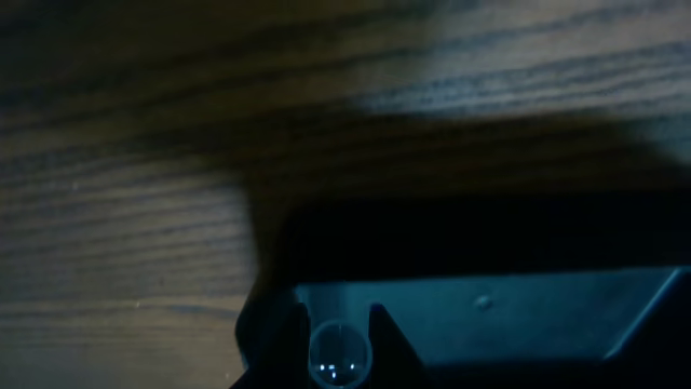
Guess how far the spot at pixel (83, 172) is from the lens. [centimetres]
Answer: 11.0 centimetres, roughly.
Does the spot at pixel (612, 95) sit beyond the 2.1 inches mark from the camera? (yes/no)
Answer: yes
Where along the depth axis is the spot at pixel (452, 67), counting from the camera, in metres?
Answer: That's 0.098 metres.
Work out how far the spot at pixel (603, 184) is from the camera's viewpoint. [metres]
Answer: I'd say 0.122 metres.
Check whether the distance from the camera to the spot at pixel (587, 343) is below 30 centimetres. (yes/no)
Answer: yes
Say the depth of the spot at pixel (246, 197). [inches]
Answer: The camera is 4.6 inches from the spot at pixel (246, 197).
